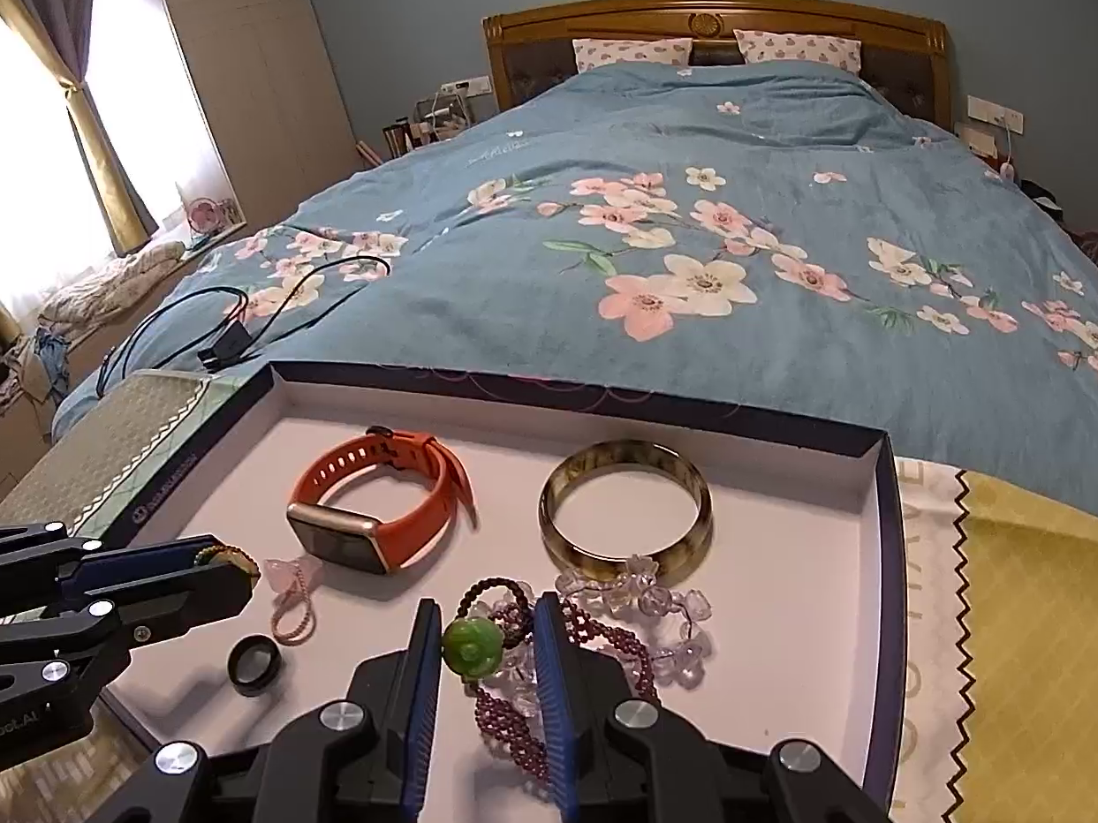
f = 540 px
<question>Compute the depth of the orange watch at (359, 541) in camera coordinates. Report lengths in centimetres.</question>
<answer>19 cm.</answer>
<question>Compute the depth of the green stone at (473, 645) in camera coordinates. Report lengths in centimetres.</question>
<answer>12 cm.</answer>
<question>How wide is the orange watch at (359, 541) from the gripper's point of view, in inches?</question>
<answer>3 in.</answer>
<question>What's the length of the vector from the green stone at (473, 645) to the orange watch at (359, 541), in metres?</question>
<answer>0.08 m.</answer>
